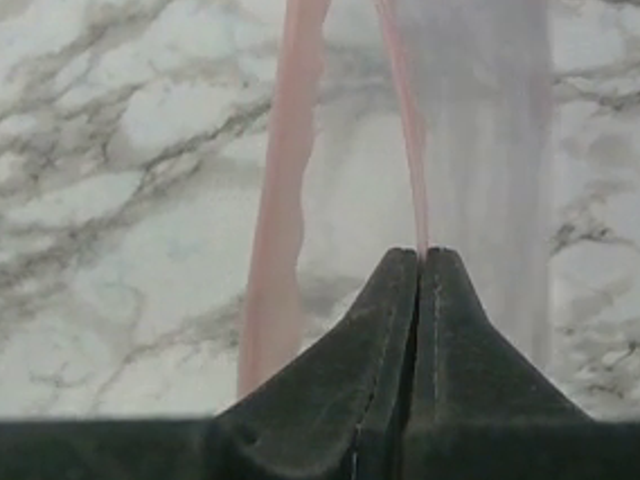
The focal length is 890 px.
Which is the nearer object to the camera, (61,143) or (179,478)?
(179,478)

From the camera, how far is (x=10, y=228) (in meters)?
0.53

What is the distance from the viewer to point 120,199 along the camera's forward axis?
1.743ft

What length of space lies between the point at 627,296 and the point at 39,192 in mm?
342

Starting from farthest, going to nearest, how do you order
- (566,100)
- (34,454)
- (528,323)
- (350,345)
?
(566,100) → (528,323) → (350,345) → (34,454)

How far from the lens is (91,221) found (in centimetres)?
52.9

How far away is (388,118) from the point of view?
0.53 meters

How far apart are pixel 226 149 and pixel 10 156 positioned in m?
0.12

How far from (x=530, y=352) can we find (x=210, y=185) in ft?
0.68

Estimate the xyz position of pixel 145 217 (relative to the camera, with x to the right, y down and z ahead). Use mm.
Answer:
(-98, -14, 527)

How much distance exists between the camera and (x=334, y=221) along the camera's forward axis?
51.6 cm

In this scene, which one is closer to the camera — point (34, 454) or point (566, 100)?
point (34, 454)

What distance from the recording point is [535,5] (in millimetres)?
540

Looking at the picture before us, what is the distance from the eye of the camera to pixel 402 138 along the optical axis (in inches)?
20.63

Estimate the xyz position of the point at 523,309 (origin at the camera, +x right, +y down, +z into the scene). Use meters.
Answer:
(0.114, 0.039, 0.491)

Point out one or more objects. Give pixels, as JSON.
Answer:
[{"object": "zip-top bag", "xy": [460, 39]}]

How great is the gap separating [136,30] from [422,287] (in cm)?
46.9

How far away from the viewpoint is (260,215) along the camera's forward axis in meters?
0.51
